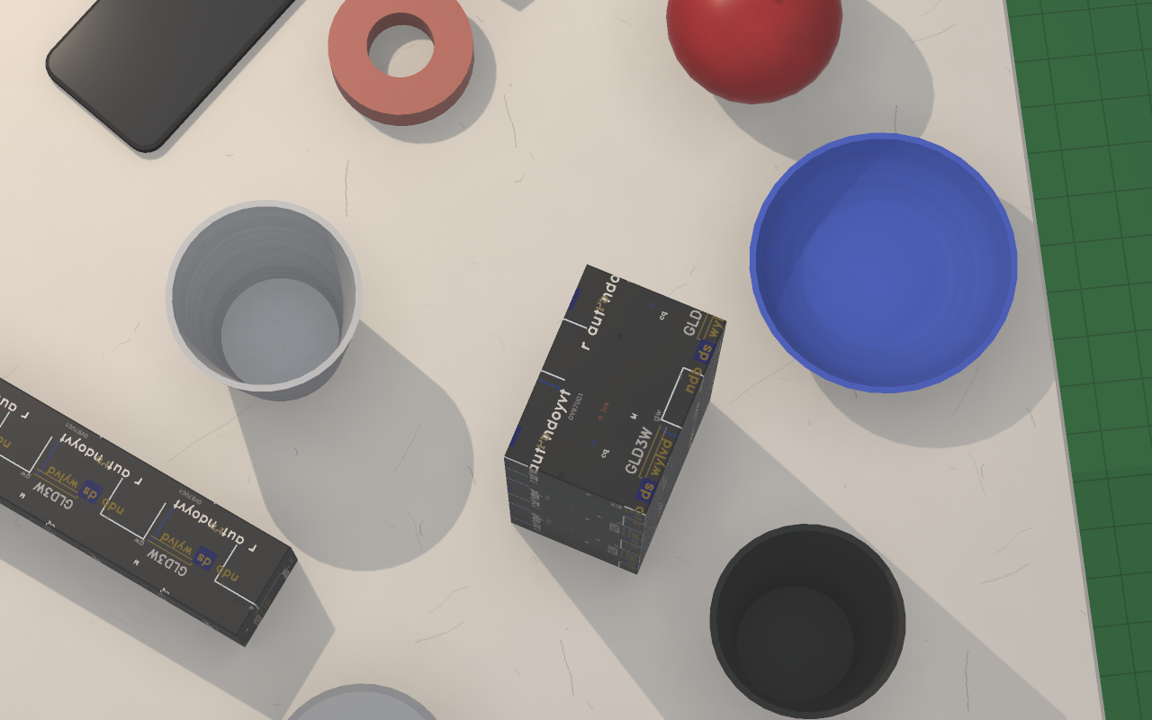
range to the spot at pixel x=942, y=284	1.52 m
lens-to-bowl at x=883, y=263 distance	1.52 m
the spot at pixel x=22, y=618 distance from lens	1.49 m
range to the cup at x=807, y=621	1.49 m
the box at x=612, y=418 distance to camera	1.34 m
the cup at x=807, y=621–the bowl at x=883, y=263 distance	0.17 m
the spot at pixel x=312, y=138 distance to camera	1.54 m
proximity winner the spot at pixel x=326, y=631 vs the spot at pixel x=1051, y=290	the spot at pixel x=326, y=631
